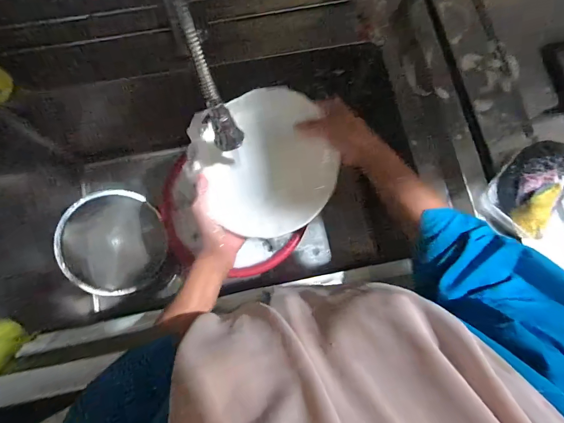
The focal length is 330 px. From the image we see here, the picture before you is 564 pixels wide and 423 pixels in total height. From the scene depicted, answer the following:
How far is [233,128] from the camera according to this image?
15.92 inches

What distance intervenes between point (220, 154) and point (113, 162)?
0.40m

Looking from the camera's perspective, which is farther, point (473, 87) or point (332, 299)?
point (473, 87)

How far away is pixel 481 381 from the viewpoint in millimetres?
201

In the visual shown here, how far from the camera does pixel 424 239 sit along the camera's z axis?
374mm

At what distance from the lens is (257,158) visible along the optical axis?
1.566 feet

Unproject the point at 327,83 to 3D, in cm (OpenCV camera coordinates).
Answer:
(8.6, -24.3, 61.5)

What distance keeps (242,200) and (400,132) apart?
30.9 cm

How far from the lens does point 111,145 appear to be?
743 millimetres

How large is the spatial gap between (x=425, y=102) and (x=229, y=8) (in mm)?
370

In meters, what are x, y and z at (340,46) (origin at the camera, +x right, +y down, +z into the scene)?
(0.104, -0.294, 0.578)

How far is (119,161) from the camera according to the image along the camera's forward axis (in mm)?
766

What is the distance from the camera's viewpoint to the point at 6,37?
0.52 m

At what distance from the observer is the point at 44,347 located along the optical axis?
1.620 ft

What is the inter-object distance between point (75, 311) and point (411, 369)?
2.386ft

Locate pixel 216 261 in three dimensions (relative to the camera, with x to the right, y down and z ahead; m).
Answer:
(-0.093, 0.070, 0.460)

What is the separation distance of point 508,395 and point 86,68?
79.2cm

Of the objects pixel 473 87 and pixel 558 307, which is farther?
pixel 473 87

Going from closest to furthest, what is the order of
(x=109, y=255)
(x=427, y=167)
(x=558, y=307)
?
1. (x=558, y=307)
2. (x=427, y=167)
3. (x=109, y=255)

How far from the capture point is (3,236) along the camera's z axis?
55.4cm

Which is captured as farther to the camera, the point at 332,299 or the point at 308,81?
the point at 308,81

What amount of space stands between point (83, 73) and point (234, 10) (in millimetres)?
335

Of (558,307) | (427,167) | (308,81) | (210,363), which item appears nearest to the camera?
(210,363)
